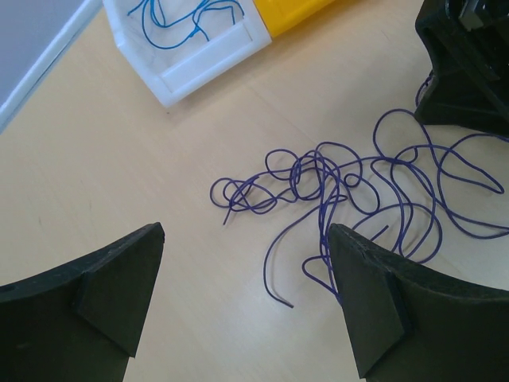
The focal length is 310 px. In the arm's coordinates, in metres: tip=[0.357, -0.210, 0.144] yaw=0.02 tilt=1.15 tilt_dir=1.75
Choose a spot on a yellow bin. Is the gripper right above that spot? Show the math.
Yellow bin: at (281, 15)
Where the gripper would land: (301, 246)
Offset right in the picture ≈ 0.002 m
Offset up in the picture ≈ 0.193 m
Picture right, in the arm's axes = (cos(yaw), sin(yaw)) = (cos(0.02), sin(0.02)) = (1.000, 0.020)
Picture up, in the arm's axes = (-sin(yaw), cos(yaw)) = (-0.020, 1.000)
Move = offset right · picture right + offset up · picture up = 0.002 · (1.000, 0.020) + 0.193 · (-0.020, 1.000) = (-0.002, 0.193) m
Goal = tip + move = (0.357, -0.210) + (-0.002, 0.193) = (0.355, -0.017) m
Distance to move = √((-0.002)² + 0.193²) = 0.193 m
Lined up (within 0.02 m)? 0.193 ≥ 0.02, so no
